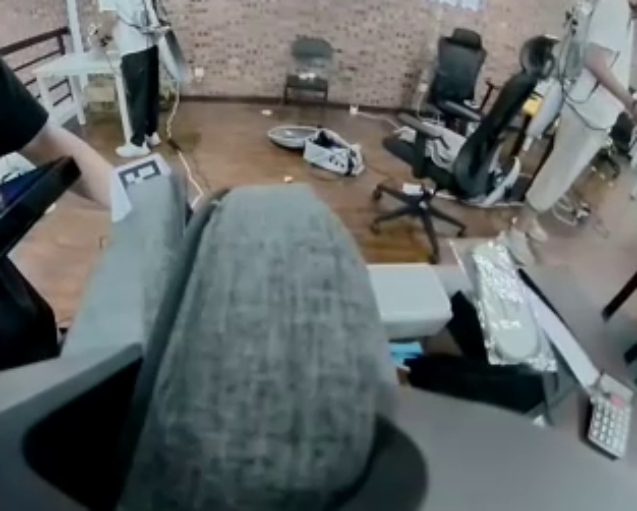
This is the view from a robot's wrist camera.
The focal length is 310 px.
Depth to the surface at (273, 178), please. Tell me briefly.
About 2.14 meters.

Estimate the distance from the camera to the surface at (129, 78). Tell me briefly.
About 1.54 meters.

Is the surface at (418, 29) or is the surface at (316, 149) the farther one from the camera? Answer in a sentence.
That's the surface at (418, 29).

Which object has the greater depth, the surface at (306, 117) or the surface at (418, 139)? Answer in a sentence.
I think the surface at (306, 117).

